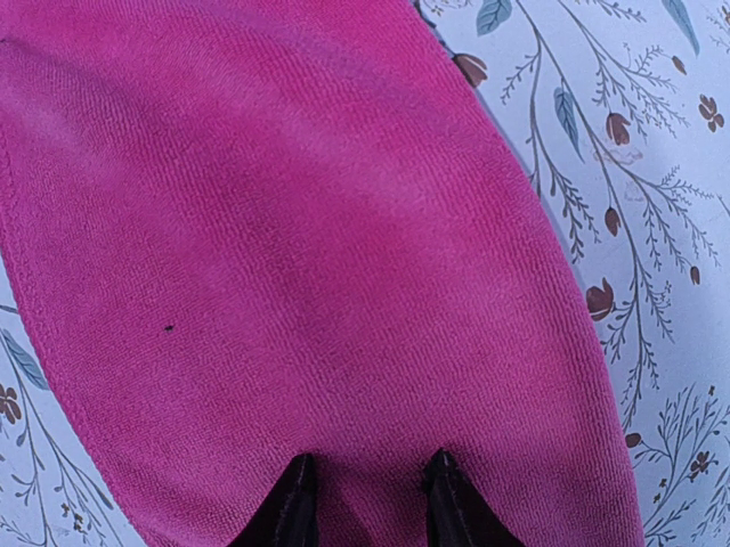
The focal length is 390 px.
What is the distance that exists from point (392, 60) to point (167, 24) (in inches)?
2.71

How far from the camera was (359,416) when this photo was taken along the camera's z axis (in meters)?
0.09

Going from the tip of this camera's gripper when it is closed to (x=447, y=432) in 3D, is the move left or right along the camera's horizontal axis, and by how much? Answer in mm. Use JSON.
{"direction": "right", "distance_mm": 20}

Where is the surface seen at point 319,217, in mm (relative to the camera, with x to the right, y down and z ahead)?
(-11, -13, 94)

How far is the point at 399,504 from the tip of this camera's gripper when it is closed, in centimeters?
1.6

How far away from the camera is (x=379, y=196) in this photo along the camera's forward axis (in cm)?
9.4

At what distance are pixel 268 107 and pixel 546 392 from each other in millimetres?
106

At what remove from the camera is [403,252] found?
9.5 cm

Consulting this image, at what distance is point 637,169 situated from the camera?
102 millimetres

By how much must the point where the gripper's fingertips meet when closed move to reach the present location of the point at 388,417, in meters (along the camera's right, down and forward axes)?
(0.004, -0.015, 0.001)

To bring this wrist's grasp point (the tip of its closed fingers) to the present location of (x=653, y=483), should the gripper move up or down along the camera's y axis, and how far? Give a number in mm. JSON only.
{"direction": "down", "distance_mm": 27}

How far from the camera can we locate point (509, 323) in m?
0.10

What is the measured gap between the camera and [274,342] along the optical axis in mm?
94

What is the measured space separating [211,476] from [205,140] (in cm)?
9.1

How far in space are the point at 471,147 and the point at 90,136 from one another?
4.21 inches

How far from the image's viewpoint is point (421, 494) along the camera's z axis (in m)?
0.10

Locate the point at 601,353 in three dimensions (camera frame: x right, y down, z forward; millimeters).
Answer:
(68, 24, 97)

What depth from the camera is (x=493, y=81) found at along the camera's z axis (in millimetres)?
99

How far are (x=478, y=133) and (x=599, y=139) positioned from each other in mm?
43

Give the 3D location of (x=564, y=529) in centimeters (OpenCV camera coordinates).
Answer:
(6.6, 8.6, 9.8)

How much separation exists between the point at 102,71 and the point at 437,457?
0.474 feet

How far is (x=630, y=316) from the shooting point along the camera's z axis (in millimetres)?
102
